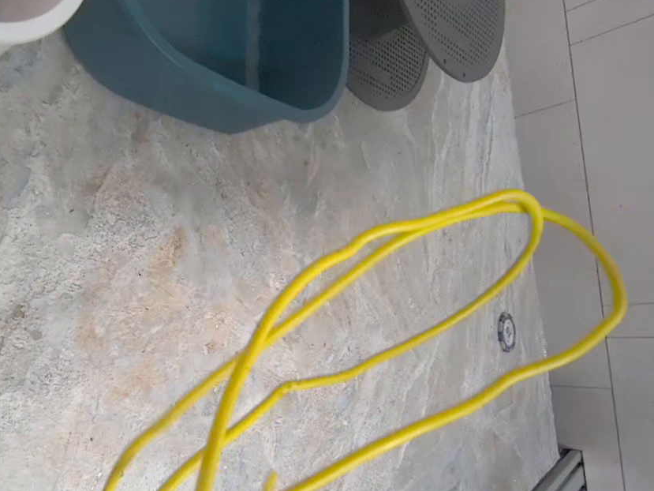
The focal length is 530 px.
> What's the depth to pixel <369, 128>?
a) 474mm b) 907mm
a
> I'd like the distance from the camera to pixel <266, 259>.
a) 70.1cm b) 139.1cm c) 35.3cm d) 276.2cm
c
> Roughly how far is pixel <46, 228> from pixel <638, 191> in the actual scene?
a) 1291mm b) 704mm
b
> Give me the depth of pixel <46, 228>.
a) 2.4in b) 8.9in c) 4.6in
b
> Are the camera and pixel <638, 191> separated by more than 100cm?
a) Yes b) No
b
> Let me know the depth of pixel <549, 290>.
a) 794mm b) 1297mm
a
